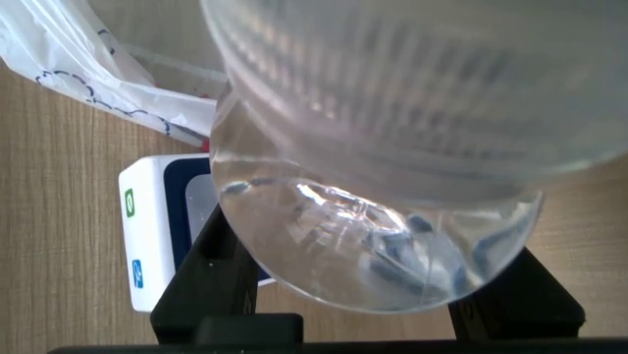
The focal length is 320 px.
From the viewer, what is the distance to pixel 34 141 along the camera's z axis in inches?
8.10

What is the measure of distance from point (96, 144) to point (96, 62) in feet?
0.218

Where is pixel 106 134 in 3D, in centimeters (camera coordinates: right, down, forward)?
(-15.1, -3.0, 23.2)

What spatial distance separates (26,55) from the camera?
21.5 centimetres

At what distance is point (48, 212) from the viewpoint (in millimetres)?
202

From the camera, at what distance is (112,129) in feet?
0.772

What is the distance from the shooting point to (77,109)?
22.4 centimetres

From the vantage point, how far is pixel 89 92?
0.698ft

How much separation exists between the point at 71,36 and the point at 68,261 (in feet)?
0.448

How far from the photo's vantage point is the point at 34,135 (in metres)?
0.207

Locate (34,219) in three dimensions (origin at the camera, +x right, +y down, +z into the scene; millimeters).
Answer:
(-173, 28, 197)

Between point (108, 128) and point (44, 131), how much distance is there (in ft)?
0.120

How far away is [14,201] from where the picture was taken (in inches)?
7.61

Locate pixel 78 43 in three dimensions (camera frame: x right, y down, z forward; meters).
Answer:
(-0.134, -0.075, 0.181)

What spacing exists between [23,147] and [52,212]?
4.5 centimetres

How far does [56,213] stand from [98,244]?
3.2 centimetres

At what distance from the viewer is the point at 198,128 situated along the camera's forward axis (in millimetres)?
223
